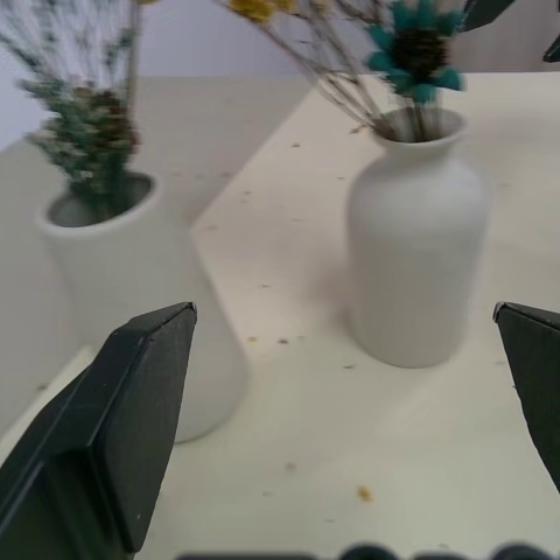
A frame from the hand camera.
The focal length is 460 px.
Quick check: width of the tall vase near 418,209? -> 6.7 cm
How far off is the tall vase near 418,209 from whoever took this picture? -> 21.3 cm
